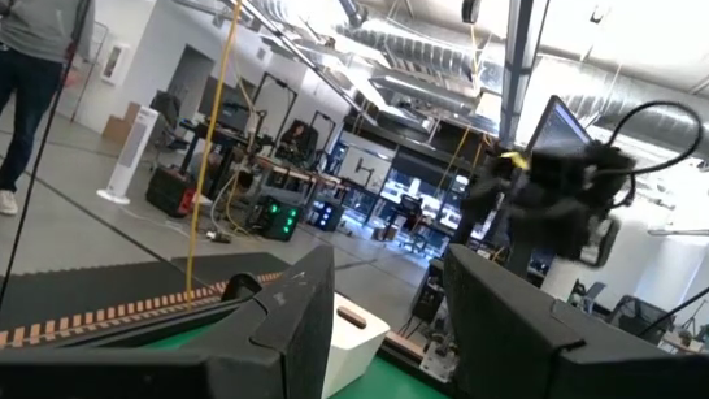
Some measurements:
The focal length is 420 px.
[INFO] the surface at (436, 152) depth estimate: 541 centimeters.
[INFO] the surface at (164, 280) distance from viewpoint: 261 centimeters.
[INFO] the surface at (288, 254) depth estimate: 431 centimeters.
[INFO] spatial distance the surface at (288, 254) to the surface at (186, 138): 171 centimeters.
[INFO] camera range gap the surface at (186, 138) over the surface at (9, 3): 235 centimeters.
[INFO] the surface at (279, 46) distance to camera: 546 centimeters.
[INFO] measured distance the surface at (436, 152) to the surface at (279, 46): 247 centimeters.
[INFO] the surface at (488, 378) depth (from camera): 8 centimeters.
